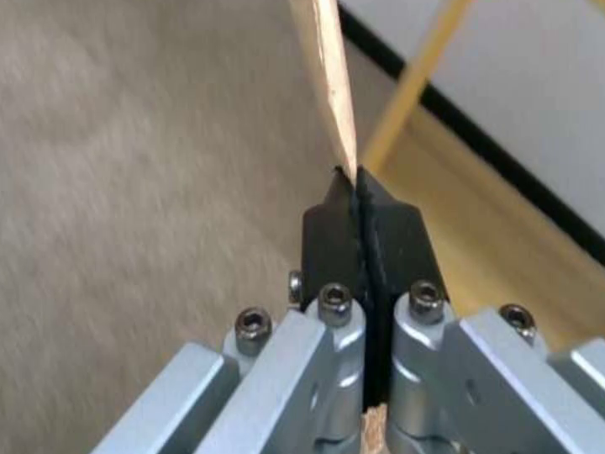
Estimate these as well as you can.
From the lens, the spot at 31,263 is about 44.7cm away.
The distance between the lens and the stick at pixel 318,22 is 12.9cm.
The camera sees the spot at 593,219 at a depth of 102.6cm.
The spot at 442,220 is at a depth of 63.7cm.
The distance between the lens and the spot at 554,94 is 94.7cm.
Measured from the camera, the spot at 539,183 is 104.7cm away.
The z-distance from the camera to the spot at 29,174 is 49.5cm.
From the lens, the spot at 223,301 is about 52.0cm away.
